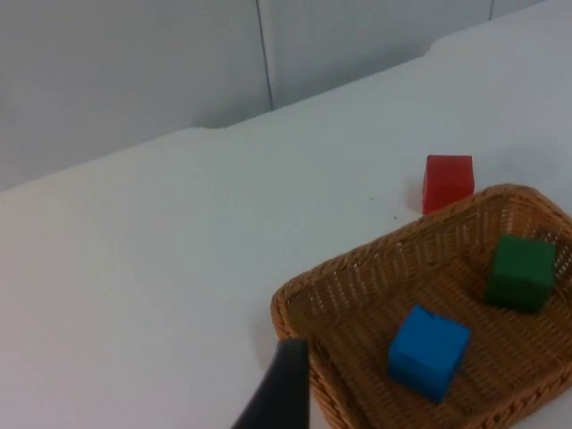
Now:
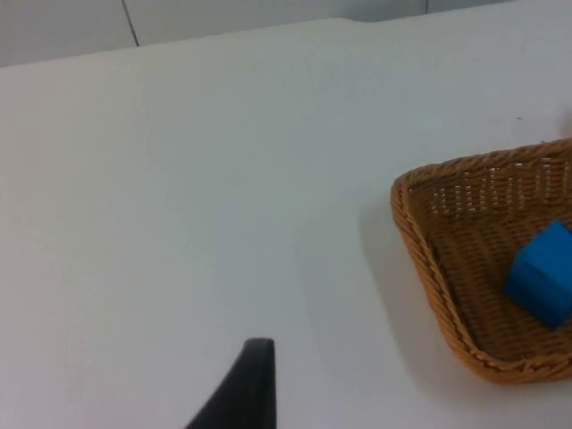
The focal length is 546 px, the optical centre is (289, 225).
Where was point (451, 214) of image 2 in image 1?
[330, 311]
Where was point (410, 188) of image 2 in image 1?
[287, 300]
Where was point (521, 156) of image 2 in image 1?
[376, 249]
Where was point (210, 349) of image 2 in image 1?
out of view
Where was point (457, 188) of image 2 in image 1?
[329, 288]
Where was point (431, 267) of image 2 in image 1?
[319, 380]
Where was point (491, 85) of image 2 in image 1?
[341, 171]
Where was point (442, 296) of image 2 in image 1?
[335, 407]
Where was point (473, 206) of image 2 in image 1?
[347, 299]
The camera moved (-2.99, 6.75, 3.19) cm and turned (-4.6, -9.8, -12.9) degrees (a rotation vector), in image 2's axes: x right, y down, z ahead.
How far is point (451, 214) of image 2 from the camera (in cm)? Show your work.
Same point in image 1: (330, 311)
Lens distortion: small
Corrected for the turn = (330, 311) rotated by (4.6, 9.8, 12.9) degrees = (409, 286)
Disparity in y = 286 - 214 = 72 px
Pixels from centre = 286 - 225 = 61 px
Depth = (focal length * move down - pixels from centre * move ahead) / disparity = (546 * 6.75 - 61 * 3.19) / 72 = (3685.5 - 194.59) / 72 = 3490.91 / 72 = 48.5 cm
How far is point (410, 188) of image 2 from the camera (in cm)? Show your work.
Same point in image 1: (287, 300)
Lens distortion: small
Corrected for the turn = (287, 300) rotated by (4.6, 9.8, 12.9) degrees = (368, 265)
Disparity in y = 265 - 188 = 77 px
Pixels from centre = 265 - 225 = 40 px
Depth = (focal length * move down - pixels from centre * move ahead) / disparity = (546 * 6.75 - 40 * 3.19) / 77 = (3685.5 - 127.6) / 77 = 3557.9 / 77 = 46.2 cm
